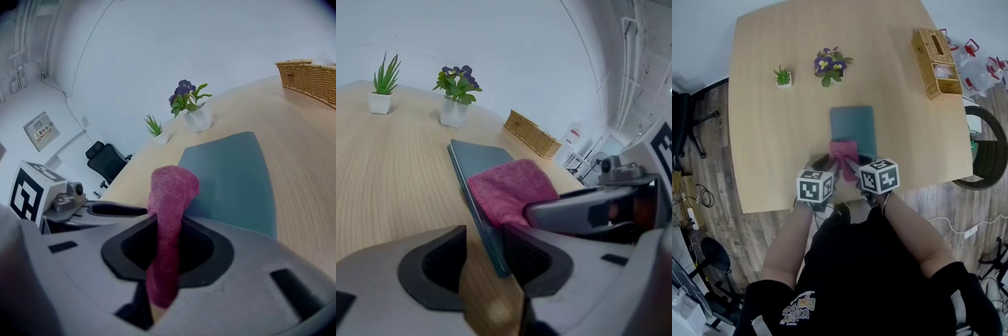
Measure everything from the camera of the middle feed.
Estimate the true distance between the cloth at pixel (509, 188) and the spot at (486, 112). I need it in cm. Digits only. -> 73.9
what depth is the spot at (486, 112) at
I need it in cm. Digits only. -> 73.4
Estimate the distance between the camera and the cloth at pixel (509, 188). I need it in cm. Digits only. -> 12.1
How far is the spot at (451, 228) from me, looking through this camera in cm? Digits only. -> 8.5
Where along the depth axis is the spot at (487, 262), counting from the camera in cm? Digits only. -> 9.6
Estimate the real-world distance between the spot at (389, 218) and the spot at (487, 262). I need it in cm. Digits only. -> 10.4
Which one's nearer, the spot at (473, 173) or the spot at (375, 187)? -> spot at (375, 187)
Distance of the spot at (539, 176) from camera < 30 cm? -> yes
